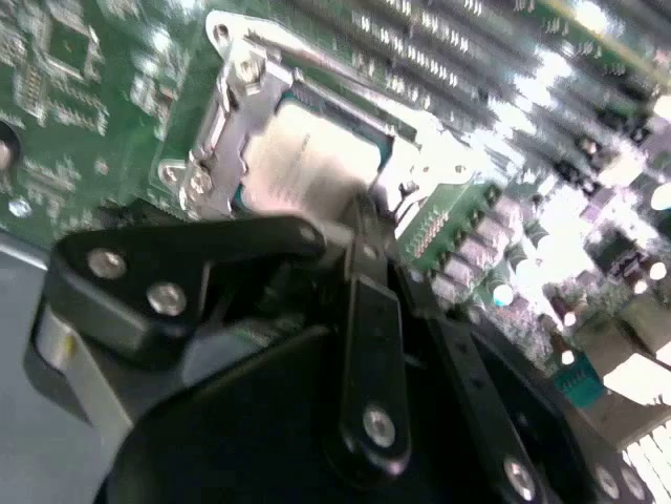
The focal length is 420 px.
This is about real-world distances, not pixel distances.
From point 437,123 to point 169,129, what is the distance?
96 millimetres

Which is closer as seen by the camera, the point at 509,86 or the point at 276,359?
the point at 276,359

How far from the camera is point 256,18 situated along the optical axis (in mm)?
131

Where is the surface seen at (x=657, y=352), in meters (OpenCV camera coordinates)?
(0.122, 0.038, 0.154)

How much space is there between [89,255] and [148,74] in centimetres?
9.6

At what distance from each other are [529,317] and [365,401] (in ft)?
0.468

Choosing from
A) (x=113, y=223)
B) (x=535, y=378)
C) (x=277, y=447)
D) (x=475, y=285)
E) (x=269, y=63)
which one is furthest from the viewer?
(x=475, y=285)

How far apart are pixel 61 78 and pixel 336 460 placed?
0.516ft

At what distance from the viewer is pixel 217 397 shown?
0.205 ft

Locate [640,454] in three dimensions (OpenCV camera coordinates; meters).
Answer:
(0.121, 0.081, 0.163)

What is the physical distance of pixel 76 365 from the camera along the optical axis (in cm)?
7.1

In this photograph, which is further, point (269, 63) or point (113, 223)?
point (113, 223)

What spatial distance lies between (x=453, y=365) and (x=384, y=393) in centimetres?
2.1

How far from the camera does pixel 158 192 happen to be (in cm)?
16.4

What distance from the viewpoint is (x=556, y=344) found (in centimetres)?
18.4

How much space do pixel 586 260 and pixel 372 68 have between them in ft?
0.375

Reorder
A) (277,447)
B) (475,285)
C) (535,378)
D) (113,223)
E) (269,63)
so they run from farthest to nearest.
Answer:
(475,285) → (113,223) → (269,63) → (535,378) → (277,447)

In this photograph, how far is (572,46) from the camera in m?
0.127

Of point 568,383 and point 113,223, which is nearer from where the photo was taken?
point 113,223

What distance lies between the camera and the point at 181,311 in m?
0.071

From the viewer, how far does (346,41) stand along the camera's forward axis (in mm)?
131

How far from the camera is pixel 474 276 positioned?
0.569ft

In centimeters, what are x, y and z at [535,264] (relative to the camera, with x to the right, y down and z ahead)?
(8.0, 0.6, 16.5)
